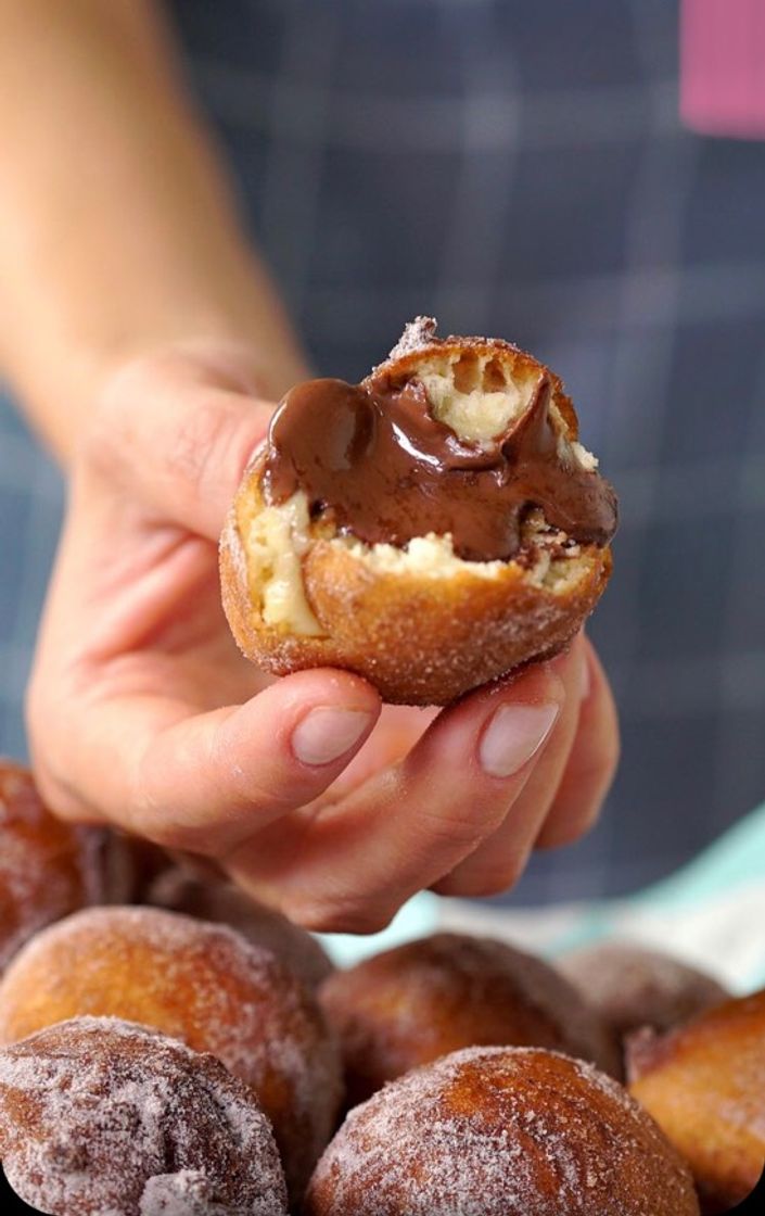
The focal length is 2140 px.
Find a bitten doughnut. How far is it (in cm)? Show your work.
Position in the image: (421, 522)
Endpoints: (228, 613), (582, 448)
Span in pixels = √((582 - 228)² + (613 - 448)²) = 391 px
Real span ≈ 6.3 cm
Depth = focal length · real span / span in pixels = 2140 · 6.3 / 391 = 34.5 cm
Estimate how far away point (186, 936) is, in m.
0.410
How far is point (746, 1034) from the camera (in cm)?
40.3
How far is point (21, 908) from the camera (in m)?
0.439
